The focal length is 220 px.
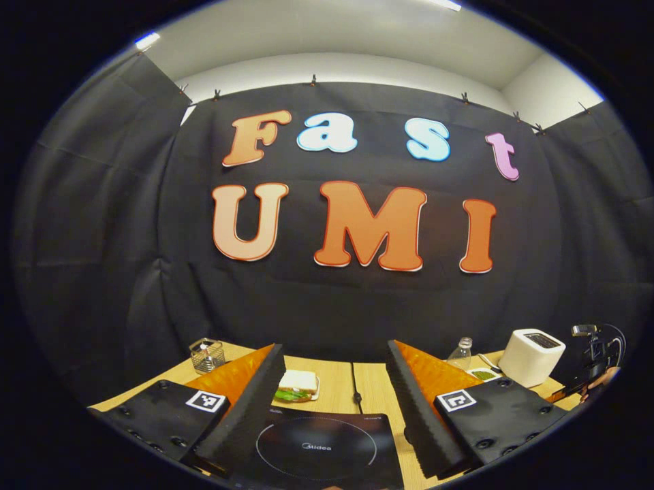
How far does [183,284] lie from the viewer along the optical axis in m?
0.739

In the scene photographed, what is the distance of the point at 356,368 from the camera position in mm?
589

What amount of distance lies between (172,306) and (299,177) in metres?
0.789

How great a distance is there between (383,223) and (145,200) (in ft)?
3.051

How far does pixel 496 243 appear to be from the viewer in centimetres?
60.4

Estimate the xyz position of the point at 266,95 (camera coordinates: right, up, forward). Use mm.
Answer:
(-283, 783, 748)

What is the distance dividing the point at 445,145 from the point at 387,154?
24.4 cm

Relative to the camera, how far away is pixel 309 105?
728 mm

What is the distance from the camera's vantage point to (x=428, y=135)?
0.666m

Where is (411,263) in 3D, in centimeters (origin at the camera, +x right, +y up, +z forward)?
(27.2, -6.9, 66.4)

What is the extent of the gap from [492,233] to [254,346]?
1020mm

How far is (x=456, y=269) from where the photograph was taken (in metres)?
0.636

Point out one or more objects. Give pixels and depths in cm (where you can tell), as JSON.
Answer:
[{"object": "sandwich", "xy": [297, 384], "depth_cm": 43.0}, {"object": "cooktop", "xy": [317, 446]}, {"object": "small wire basket", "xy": [207, 354]}]

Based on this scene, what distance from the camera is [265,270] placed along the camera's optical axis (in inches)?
28.67

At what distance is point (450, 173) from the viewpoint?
0.646m
